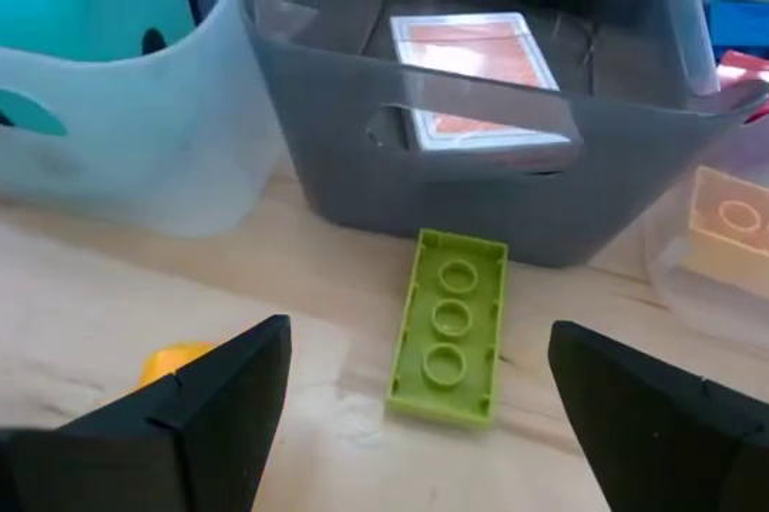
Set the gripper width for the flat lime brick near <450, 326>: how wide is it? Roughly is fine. 3 centimetres.
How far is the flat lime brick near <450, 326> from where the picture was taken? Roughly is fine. 16 centimetres.
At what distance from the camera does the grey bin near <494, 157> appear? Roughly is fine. 14 centimetres.
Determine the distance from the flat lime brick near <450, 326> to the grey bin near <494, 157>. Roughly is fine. 6 centimetres.
